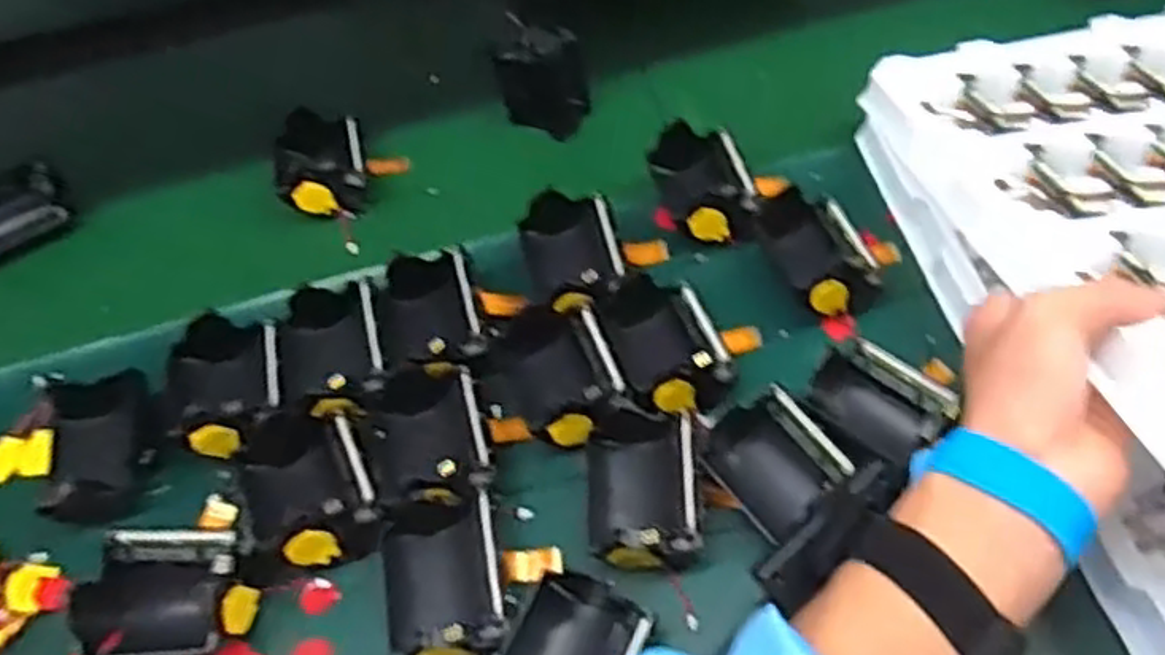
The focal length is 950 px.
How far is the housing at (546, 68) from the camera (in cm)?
61.7
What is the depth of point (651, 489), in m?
0.435
